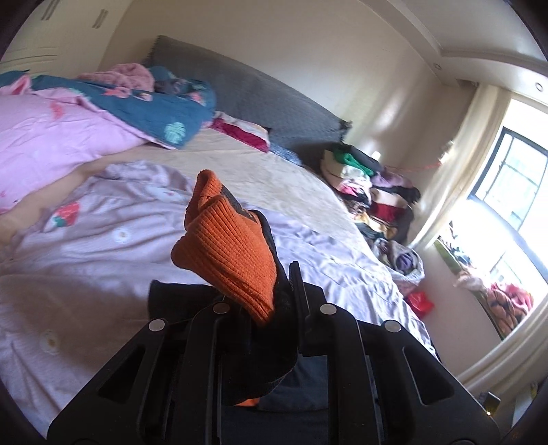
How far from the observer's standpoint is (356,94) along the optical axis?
6.344 ft

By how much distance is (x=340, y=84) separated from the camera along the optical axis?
6.121 feet

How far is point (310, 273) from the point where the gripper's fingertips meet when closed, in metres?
0.466

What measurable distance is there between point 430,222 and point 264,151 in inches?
63.94

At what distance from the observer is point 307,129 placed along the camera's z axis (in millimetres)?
1882

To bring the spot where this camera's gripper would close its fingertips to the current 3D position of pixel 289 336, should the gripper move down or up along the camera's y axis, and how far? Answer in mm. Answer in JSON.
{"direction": "down", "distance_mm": 19}

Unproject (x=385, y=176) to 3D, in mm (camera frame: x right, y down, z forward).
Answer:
(1071, -401, 1795)

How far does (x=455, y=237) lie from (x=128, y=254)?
8.402 feet

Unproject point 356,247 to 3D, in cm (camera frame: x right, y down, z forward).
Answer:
(36.9, 12.9, 88.5)

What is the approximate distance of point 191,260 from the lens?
7.7 centimetres

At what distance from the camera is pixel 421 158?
203.4cm

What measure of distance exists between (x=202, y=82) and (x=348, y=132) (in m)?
1.516

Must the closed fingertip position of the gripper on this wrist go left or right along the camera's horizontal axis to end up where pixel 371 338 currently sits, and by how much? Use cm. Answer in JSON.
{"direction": "right", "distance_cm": 3.8}

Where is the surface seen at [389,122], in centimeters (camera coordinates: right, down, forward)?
(142.8, -118.6, 212.1)

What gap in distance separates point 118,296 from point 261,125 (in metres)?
1.833

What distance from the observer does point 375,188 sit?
5.657 ft

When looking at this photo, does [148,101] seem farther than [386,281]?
No

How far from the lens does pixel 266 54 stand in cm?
163.4

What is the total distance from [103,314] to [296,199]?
3.105 feet

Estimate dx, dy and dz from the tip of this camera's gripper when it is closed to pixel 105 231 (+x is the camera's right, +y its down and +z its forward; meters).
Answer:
(-0.312, -0.010, 0.169)

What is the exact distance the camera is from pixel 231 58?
5.157 ft

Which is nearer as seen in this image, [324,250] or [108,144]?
[108,144]

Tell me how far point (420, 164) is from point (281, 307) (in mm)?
2685

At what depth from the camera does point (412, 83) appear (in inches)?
72.07

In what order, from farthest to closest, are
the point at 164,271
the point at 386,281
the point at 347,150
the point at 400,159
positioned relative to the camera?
1. the point at 400,159
2. the point at 347,150
3. the point at 386,281
4. the point at 164,271

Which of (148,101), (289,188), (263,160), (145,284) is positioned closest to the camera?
(145,284)

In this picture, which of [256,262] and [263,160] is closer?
[256,262]
